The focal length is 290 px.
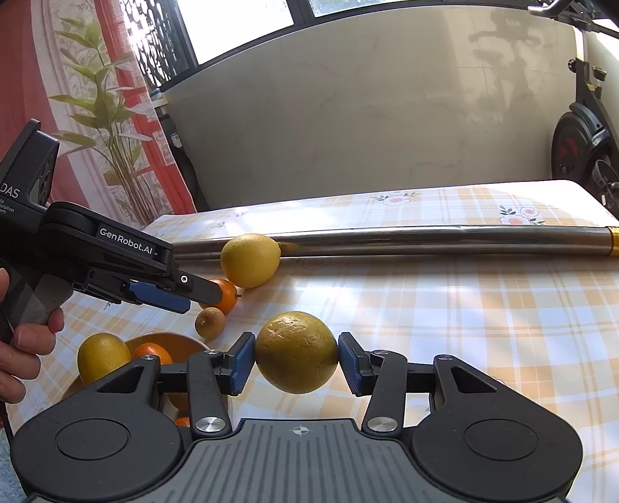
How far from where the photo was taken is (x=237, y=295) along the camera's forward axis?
0.28 metres

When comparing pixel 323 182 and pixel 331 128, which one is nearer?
pixel 331 128

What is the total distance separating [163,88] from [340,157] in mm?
1243

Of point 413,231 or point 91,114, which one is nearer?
point 413,231

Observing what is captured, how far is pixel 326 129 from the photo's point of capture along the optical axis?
1.36 metres

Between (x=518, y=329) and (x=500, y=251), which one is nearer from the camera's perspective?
(x=518, y=329)

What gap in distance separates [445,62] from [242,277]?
1.29 metres

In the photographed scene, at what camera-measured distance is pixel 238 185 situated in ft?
5.62

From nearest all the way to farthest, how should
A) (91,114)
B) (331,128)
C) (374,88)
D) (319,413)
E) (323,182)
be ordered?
(319,413), (91,114), (374,88), (331,128), (323,182)

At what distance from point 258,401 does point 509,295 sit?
214 millimetres

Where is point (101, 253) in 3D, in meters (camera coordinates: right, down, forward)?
(-0.117, -0.001, 0.136)

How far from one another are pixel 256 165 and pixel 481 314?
1.56 metres

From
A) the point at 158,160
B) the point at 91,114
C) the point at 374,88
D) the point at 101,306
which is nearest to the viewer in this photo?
the point at 101,306

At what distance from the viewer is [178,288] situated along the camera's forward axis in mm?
188

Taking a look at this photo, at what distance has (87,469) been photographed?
1.18 inches

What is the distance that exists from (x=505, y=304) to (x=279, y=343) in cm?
18.3

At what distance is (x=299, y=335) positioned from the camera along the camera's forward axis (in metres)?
0.13

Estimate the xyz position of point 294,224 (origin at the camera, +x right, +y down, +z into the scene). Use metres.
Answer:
(-0.022, -0.039, 0.420)

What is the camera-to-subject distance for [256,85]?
4.365 ft

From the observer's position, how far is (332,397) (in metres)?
0.17

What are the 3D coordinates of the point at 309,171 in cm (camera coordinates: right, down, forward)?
(0.0, -42.6, 151.7)

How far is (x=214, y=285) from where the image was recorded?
216 millimetres

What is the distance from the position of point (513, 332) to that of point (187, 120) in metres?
1.87
